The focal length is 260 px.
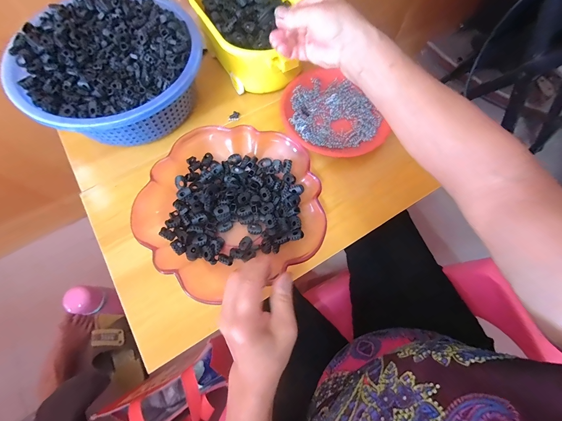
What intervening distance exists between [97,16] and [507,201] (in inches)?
23.61

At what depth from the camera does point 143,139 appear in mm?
417

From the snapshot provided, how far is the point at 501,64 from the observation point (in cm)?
97.3

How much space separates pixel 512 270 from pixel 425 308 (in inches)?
11.18

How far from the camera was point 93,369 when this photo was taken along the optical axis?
2.220 feet

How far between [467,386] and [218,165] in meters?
0.382

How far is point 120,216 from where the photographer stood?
16.02 inches

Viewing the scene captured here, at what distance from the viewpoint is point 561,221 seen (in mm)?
217

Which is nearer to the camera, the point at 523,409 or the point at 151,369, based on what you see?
the point at 523,409

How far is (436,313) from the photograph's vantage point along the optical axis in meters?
0.478

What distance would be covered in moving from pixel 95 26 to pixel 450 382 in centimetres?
63.0

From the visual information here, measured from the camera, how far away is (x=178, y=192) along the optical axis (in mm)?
383

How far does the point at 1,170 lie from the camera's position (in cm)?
60.1

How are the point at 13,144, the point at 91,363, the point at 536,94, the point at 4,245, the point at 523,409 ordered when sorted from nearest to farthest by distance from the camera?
1. the point at 523,409
2. the point at 13,144
3. the point at 91,363
4. the point at 4,245
5. the point at 536,94

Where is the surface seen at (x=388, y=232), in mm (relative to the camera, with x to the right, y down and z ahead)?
(216, 44, 520)

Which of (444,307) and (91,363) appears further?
(91,363)

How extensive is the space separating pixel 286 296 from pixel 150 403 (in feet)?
2.200

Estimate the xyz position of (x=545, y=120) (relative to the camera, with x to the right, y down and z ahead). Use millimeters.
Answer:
(1068, -362, 1049)

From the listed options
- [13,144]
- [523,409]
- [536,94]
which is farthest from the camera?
[536,94]

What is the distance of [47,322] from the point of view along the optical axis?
34.70 inches

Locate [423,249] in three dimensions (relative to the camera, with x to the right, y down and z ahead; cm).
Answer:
(26.9, 7.4, 49.1)

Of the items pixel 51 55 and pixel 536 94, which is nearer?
pixel 51 55

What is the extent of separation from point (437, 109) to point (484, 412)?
0.264 metres
